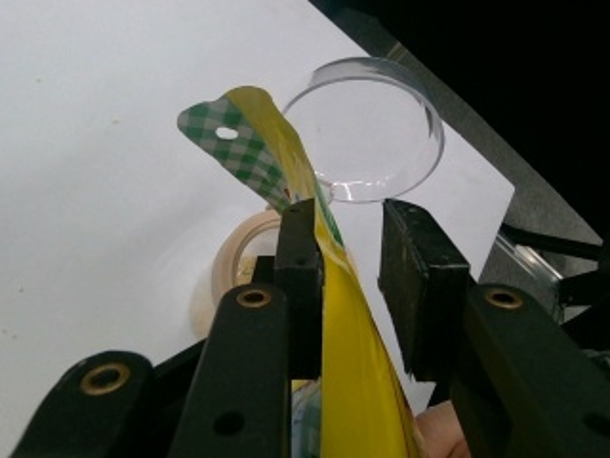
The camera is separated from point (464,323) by 8 centimeters.
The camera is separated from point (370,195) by 22 centimeters.
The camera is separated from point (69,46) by 31 centimeters.
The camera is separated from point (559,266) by 143 centimeters.
